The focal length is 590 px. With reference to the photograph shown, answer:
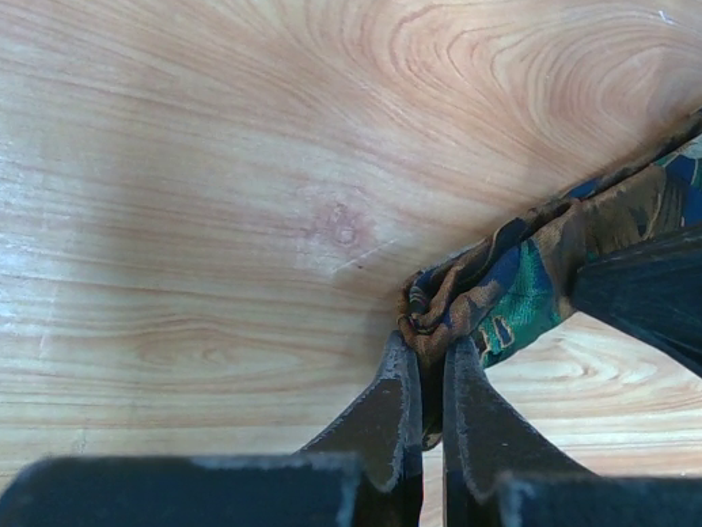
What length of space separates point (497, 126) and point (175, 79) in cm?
8.3

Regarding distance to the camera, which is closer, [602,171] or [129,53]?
[129,53]

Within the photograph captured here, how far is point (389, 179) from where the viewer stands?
153mm

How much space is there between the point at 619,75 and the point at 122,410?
0.545 feet

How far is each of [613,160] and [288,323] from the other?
11.3 cm

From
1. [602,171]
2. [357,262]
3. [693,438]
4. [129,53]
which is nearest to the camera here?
[129,53]

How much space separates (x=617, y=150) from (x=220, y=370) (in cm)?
13.5

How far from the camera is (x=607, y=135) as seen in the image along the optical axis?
176 mm

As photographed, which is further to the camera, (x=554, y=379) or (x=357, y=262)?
(x=554, y=379)

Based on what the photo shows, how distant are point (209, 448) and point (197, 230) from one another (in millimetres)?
54

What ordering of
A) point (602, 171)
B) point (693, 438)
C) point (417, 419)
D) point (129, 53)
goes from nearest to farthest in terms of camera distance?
point (417, 419)
point (129, 53)
point (602, 171)
point (693, 438)

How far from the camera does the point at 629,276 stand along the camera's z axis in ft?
0.464

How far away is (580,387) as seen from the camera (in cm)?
18.9

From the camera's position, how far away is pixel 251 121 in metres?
0.139

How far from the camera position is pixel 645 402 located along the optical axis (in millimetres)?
203

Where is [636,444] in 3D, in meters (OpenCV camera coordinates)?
(0.106, 0.068, 0.205)

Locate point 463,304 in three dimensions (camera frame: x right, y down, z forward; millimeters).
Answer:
(26, 10, 135)

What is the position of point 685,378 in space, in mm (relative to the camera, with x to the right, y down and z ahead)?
(128, 44, 208)

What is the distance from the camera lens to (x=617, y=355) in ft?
0.634

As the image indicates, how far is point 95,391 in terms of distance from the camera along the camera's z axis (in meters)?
0.138

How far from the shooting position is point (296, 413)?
15.5 centimetres

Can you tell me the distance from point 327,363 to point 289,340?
0.012 m
